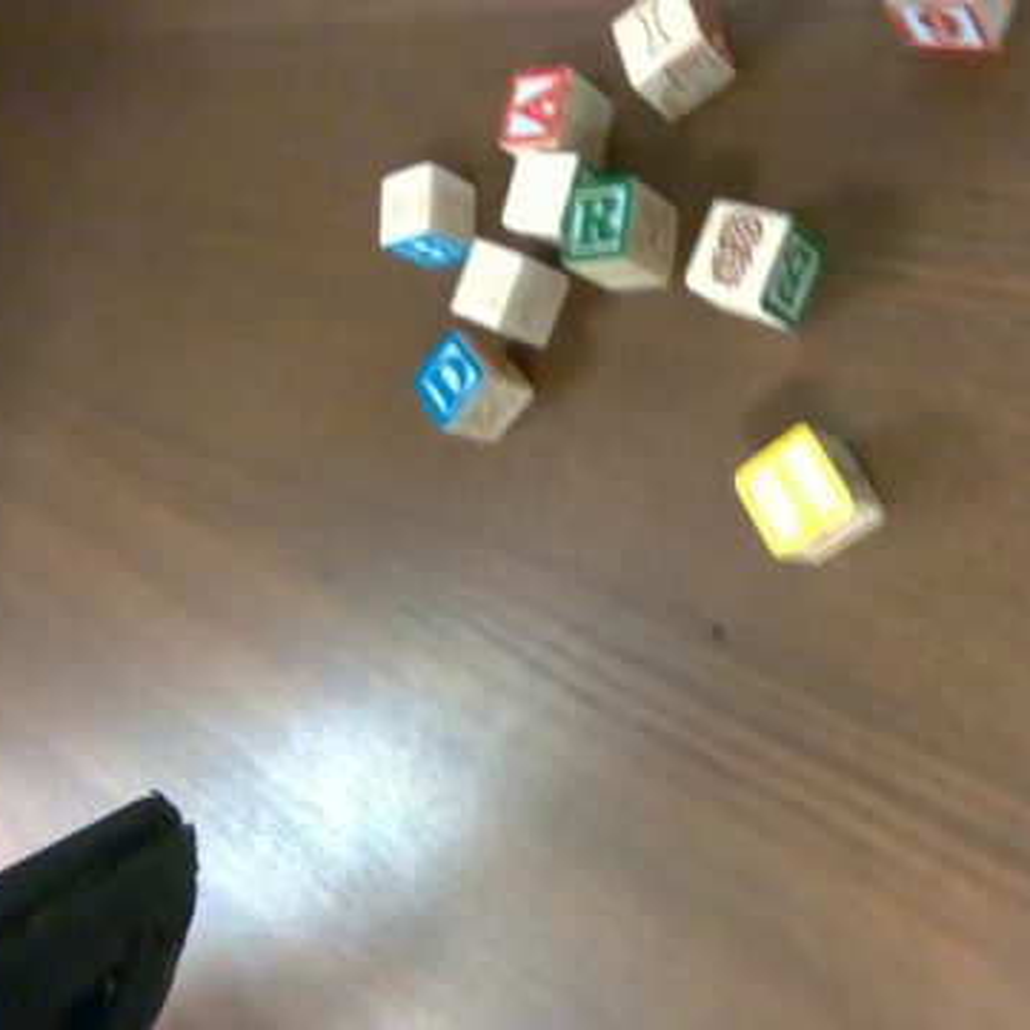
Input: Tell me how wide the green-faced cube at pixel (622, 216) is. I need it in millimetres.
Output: 42 mm.
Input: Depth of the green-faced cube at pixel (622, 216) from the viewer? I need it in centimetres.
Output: 33.3 cm.
